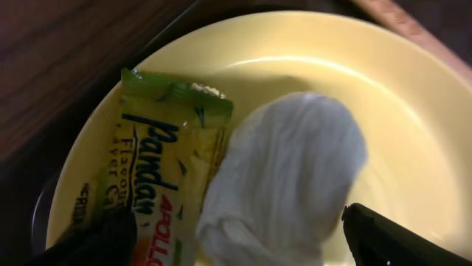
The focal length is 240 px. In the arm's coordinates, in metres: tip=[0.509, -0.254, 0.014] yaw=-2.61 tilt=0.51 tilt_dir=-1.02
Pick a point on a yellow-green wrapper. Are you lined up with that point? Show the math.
Yellow-green wrapper: pixel (158, 166)
Where the gripper would land: (235, 218)
Error right in the picture: about -0.028 m
Error up in the picture: about 0.021 m
Picture right, in the arm's axes = (cos(yaw), sin(yaw)) = (cos(-2.61), sin(-2.61)) = (-0.862, -0.507)
Picture up, in the arm's axes = (-sin(yaw), cos(yaw)) = (0.507, -0.862)
Move = error right * picture right + error up * picture up = -0.028 * (-0.862, -0.507) + 0.021 * (0.507, -0.862) = (0.035, -0.004) m
Target = tip + move = (0.509, -0.254) + (0.035, -0.004) = (0.544, -0.258) m
Distance to move = sqrt(0.035^2 + (-0.004)^2) = 0.035 m
Lined up (within 0.02 m)? 0.035 >= 0.02, so no
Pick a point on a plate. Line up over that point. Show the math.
Plate: pixel (413, 125)
Where the gripper would land: (235, 218)
Error right in the picture: about 0.074 m
Error up in the picture: about 0.038 m
Picture right, in the arm's axes = (cos(yaw), sin(yaw)) = (cos(-2.61), sin(-2.61)) = (-0.862, -0.507)
Picture up, in the arm's axes = (-sin(yaw), cos(yaw)) = (0.507, -0.862)
Move = error right * picture right + error up * picture up = 0.074 * (-0.862, -0.507) + 0.038 * (0.507, -0.862) = (-0.045, -0.070) m
Target = tip + move = (0.509, -0.254) + (-0.045, -0.070) = (0.464, -0.324) m
Distance to move = sqrt((-0.045)^2 + (-0.070)^2) = 0.083 m
Lined up to begin with (within 0.02 m)? 0.083 >= 0.02, so no
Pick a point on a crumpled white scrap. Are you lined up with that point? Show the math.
Crumpled white scrap: pixel (291, 174)
Where the gripper would land: (235, 218)
Error right in the picture: about 0.021 m
Error up in the picture: about 0.019 m
Picture right, in the arm's axes = (cos(yaw), sin(yaw)) = (cos(-2.61), sin(-2.61)) = (-0.862, -0.507)
Picture up, in the arm's axes = (-sin(yaw), cos(yaw)) = (0.507, -0.862)
Move = error right * picture right + error up * picture up = 0.021 * (-0.862, -0.507) + 0.019 * (0.507, -0.862) = (-0.008, -0.027) m
Target = tip + move = (0.509, -0.254) + (-0.008, -0.027) = (0.501, -0.281) m
Distance to move = sqrt((-0.008)^2 + (-0.027)^2) = 0.028 m
Lined up (within 0.02 m)? 0.028 >= 0.02, so no
